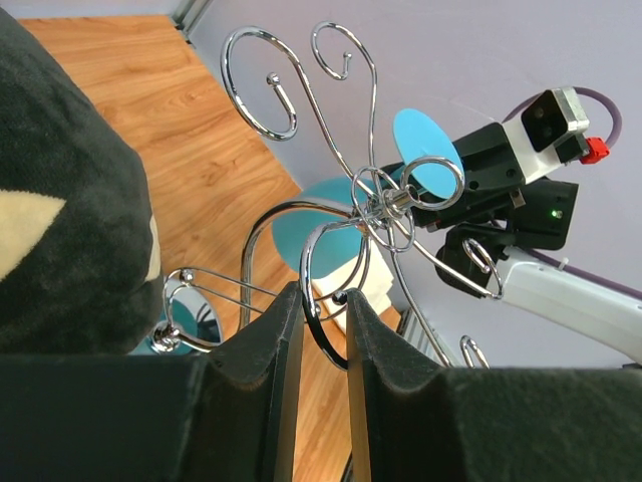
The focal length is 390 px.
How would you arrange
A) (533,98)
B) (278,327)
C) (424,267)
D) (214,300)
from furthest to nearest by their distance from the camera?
(424,267) > (533,98) > (214,300) > (278,327)

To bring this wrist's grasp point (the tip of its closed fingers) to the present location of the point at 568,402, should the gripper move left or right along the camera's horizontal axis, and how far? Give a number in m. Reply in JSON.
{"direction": "right", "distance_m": 0.021}

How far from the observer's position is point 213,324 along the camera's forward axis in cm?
46.4

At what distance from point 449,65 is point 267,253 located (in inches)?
15.98

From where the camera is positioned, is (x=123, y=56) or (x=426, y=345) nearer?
(x=123, y=56)

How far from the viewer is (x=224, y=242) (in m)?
0.55

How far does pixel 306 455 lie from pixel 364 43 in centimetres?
62.2

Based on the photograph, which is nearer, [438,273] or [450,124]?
[438,273]

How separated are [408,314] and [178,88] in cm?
61.1

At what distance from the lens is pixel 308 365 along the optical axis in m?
0.57

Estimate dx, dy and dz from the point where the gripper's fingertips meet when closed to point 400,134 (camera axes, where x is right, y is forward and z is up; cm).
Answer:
(5.2, 12.4, 9.6)

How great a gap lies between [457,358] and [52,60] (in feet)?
2.87

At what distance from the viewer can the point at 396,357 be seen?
0.08 m

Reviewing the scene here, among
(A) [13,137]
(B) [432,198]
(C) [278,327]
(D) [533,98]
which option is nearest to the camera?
(C) [278,327]

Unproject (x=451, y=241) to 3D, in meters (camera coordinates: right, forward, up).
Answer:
(0.136, 0.428, 0.003)

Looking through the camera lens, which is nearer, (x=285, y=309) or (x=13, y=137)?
(x=285, y=309)

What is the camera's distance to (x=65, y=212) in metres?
0.22

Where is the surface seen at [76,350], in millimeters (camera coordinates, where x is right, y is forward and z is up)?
(-161, 249, -68)

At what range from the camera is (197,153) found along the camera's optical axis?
590 millimetres

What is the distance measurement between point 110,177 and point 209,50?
60.4cm

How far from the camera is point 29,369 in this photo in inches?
1.31

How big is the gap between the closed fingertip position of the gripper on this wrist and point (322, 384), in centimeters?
46.2

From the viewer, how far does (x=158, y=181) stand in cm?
52.0

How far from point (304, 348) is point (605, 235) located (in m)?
0.52

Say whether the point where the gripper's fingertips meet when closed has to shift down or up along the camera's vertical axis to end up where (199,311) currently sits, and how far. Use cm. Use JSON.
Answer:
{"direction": "down", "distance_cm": 6.0}

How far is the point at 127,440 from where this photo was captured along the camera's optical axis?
30 mm

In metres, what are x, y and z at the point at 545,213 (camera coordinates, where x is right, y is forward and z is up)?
(0.213, 0.380, 0.030)
